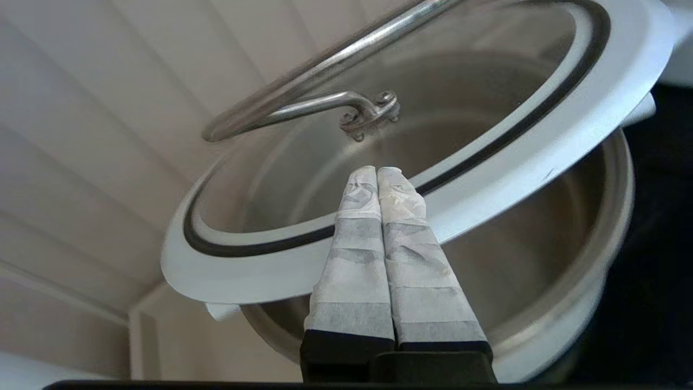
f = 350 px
What's farther from the viewpoint: the spot at pixel (656,288) or the spot at pixel (58,303)? Use a full sentence.
=> Of the spot at pixel (656,288) and the spot at pixel (58,303), the more distant from the viewpoint is the spot at pixel (58,303).
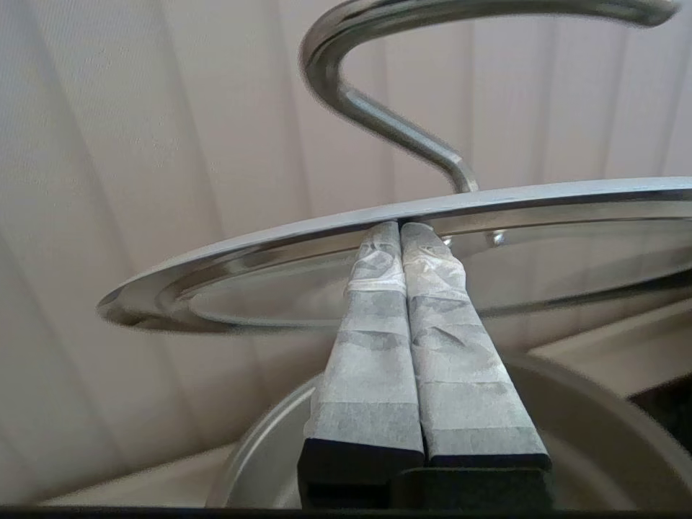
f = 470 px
What's farther from the viewpoint: the pot at (619,433) or the spot at pixel (618,147)? Use a full sentence.
=> Of the pot at (619,433) and the spot at pixel (618,147), the more distant from the viewpoint is the spot at pixel (618,147).
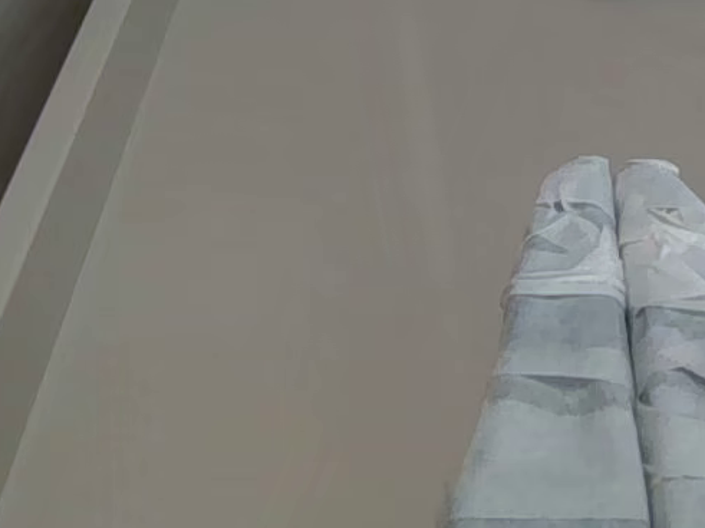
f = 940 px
What's farther from the viewpoint: the spot at pixel (227,40) or the raised lip at (46,192)? Use a full sentence.
=> Of the spot at pixel (227,40) and the raised lip at (46,192), the more distant from the viewpoint is the spot at pixel (227,40).
